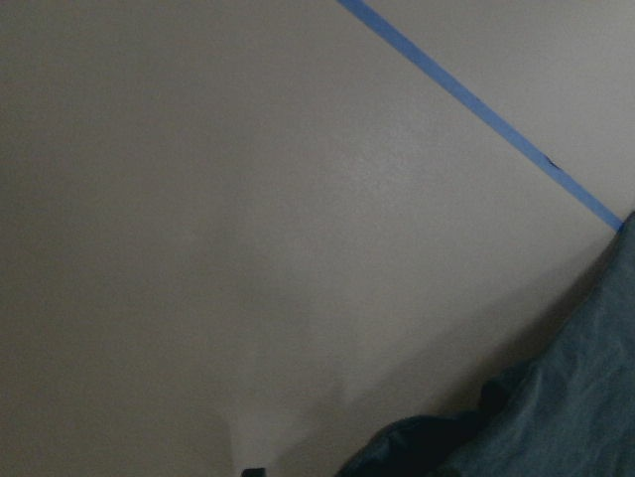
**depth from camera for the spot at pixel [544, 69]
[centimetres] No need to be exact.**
Approx. 28 centimetres

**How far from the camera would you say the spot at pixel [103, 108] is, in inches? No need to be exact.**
Approx. 7 inches

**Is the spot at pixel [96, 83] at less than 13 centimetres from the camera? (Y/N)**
N

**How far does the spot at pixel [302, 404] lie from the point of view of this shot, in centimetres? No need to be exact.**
Approx. 19 centimetres

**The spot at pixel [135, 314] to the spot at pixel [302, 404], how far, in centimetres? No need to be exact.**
Approx. 7 centimetres

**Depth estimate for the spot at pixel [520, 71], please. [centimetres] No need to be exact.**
Approx. 27 centimetres

